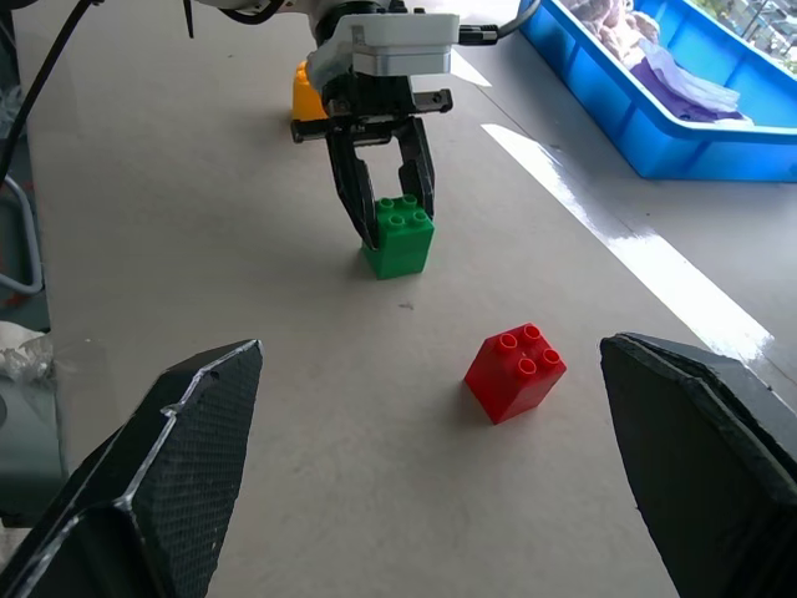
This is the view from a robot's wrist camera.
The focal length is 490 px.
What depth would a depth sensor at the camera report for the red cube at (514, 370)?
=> 22.7 cm.
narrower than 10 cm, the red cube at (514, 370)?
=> Yes.
